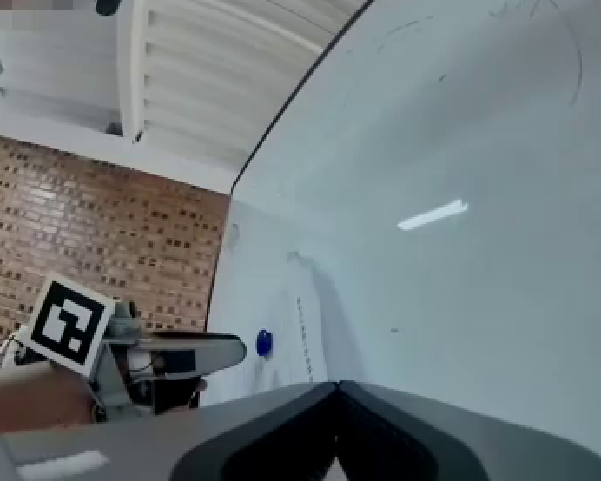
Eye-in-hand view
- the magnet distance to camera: 0.272 m
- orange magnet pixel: not in view
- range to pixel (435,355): 0.107 m
